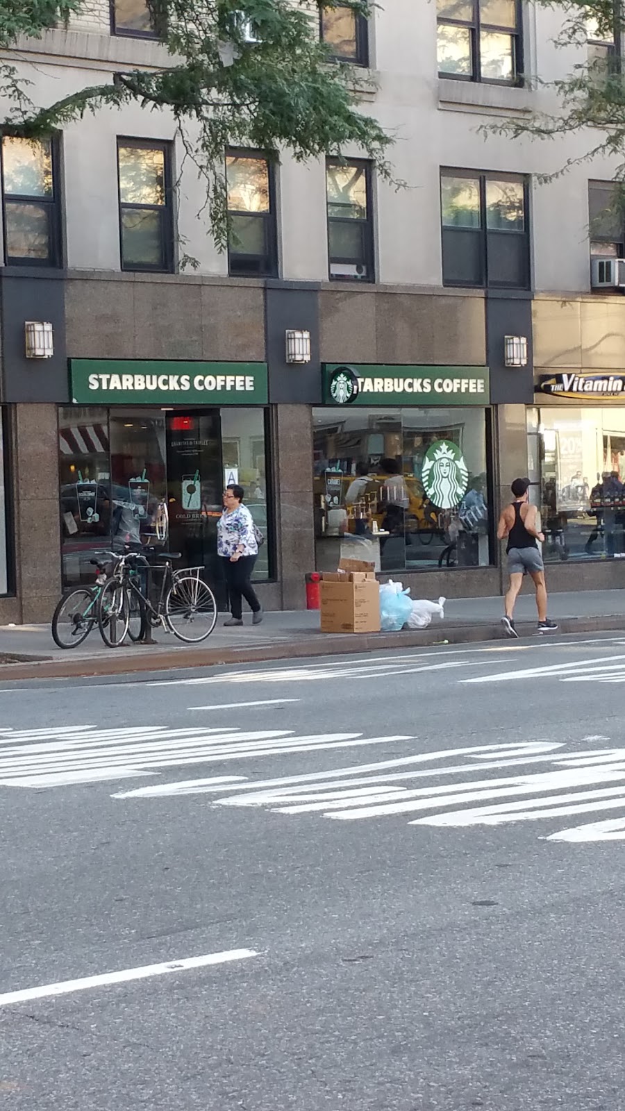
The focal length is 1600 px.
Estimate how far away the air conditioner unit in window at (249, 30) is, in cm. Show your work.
Opposite edges: (240, 13), (254, 43)
True span ≈ 34.5 cm
Span in the image = √((254 - 240)² + (43 - 13)²) = 33 px
Distance from the camera = focal length × true span / span in the image = 1600 × 34.5 / 33 = 1672.7 cm
